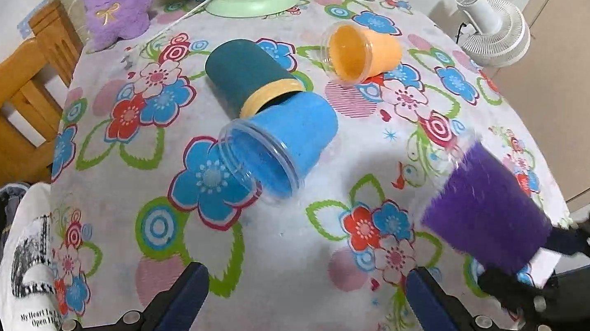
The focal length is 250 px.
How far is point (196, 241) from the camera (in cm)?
19.6
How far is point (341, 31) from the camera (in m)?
0.25
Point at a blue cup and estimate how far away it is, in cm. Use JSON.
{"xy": [272, 150], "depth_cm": 15.4}
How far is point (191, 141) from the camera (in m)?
0.23
